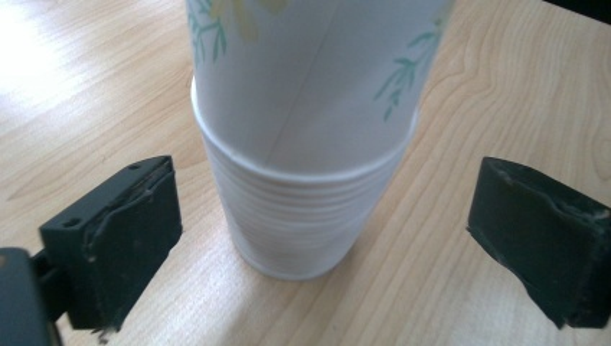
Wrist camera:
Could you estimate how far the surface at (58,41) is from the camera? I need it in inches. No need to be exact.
Roughly 10 inches
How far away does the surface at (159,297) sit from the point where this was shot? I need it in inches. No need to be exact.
Roughly 6 inches
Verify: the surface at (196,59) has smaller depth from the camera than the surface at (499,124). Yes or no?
Yes
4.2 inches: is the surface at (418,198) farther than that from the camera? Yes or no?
Yes
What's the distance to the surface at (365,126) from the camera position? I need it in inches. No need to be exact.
Roughly 3 inches
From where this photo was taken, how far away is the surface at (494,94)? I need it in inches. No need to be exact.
Roughly 10 inches
